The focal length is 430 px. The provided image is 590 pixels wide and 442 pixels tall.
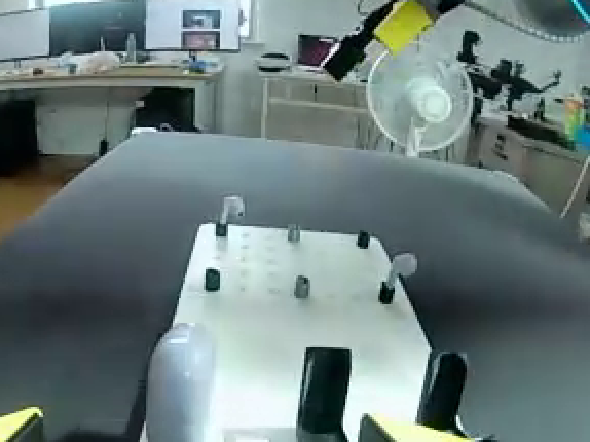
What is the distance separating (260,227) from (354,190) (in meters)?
0.185

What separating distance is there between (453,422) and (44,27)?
2.833m

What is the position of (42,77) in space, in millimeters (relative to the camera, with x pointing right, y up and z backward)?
(-1305, 813, -1945)

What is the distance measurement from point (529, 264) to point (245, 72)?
247.0cm

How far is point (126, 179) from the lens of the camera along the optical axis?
47.9cm

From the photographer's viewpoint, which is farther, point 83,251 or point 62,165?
point 62,165

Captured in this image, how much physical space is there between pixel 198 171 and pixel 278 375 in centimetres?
36.0

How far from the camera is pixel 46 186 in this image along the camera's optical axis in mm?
2339

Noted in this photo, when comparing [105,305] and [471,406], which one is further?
[105,305]

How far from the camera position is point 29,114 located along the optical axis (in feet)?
8.353

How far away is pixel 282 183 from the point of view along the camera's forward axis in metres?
0.519

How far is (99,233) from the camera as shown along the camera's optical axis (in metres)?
0.348

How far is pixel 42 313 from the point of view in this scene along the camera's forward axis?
0.782 feet

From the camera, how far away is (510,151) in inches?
59.44

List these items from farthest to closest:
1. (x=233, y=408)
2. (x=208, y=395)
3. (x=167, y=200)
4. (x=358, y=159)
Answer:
1. (x=358, y=159)
2. (x=167, y=200)
3. (x=233, y=408)
4. (x=208, y=395)

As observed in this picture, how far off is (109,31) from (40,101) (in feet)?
2.818

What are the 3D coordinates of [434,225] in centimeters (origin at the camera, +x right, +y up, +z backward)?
(15.5, -0.2, -46.2)

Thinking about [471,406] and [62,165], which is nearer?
[471,406]

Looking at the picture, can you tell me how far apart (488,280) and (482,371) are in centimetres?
13.2

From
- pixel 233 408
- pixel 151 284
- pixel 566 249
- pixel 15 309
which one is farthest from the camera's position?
pixel 566 249

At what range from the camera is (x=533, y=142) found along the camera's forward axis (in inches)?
54.37

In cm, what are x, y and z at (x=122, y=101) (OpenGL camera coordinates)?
(-111.6, 82.0, -265.2)

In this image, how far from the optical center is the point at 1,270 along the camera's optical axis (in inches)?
10.76
